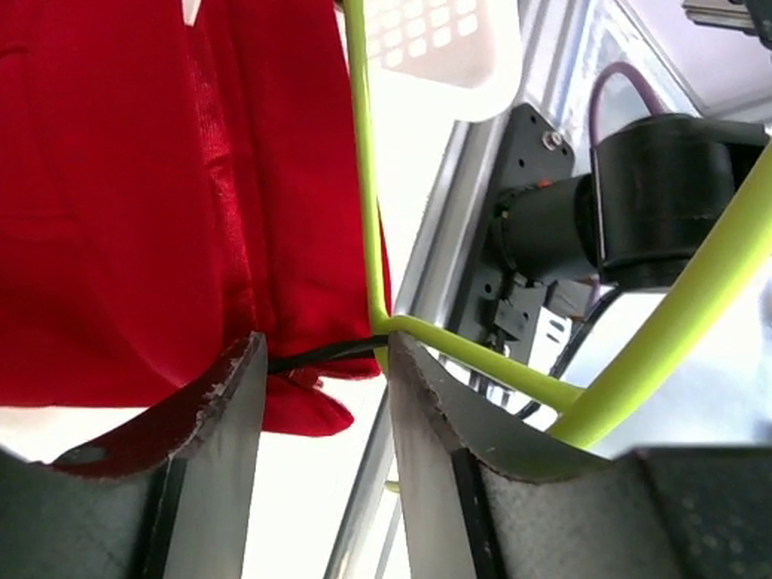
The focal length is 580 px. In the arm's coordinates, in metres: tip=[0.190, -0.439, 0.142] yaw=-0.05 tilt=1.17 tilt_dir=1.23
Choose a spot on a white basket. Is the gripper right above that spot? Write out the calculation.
White basket: at (444, 23)
Going straight down, the gripper lands at: (158, 364)
Error right in the image ≈ 0.103 m
Error up in the image ≈ 0.161 m
Image right, in the arm's axes = (cos(yaw), sin(yaw)) = (cos(-0.05), sin(-0.05)) = (0.999, -0.050)
Image up, in the arm's axes = (-sin(yaw), cos(yaw)) = (0.050, 0.999)
Move = error right * image right + error up * image up = 0.103 * (0.999, -0.050) + 0.161 * (0.050, 0.999) = (0.111, 0.156) m
Goal = tip + move = (0.190, -0.439) + (0.111, 0.156) = (0.301, -0.283) m
Length of the move = sqrt(0.111^2 + 0.156^2) = 0.191 m
Lined up (within 0.02 m)? 0.191 >= 0.02, so no
